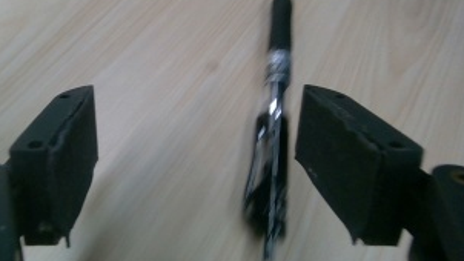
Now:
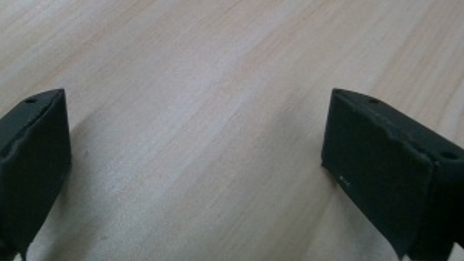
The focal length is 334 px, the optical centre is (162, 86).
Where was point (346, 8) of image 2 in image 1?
[169, 202]
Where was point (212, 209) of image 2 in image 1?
out of view
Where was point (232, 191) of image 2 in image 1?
out of view
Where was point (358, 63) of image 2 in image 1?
out of view
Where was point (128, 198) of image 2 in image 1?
out of view
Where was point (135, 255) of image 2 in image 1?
out of view
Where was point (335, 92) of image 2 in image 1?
on the gripper
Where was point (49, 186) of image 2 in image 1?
on the gripper
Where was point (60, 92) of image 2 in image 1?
on the gripper
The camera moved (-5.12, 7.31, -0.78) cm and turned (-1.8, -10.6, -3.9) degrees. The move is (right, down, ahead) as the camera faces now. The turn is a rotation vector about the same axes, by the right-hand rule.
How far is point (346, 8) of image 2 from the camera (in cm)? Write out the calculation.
In image 1: (169, 202)
Lens distortion: small
Corrected for the turn = (169, 202) rotated by (1.8, 10.6, 3.9) degrees = (224, 195)
Shift in y = 195 - 8 = 187 px
Pixels from centre = 195 - 86 = 109 px
Depth = (focal length * move down - pixels from centre * move ahead) / shift = (334 * 7.31 - 109 * (-0.78)) / 187 = (2441.54 - (-85.02)) / 187 = 2526.56 / 187 = 13.5 cm
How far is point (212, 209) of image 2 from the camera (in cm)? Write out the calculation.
In image 1: out of view, so can't triangulate
Depth: about 9.8 cm
